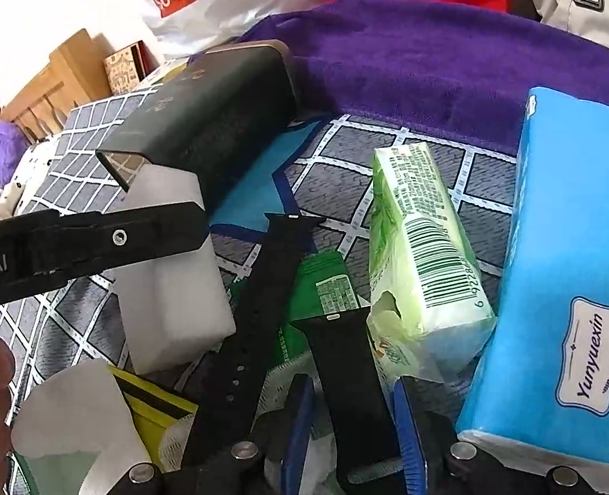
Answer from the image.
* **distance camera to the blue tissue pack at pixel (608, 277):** 6.2 cm
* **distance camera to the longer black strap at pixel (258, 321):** 13.4 cm
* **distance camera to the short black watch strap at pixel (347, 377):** 11.4 cm
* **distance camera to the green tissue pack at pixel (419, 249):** 8.8 cm
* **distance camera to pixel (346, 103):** 21.5 cm
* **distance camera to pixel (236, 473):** 6.3 cm
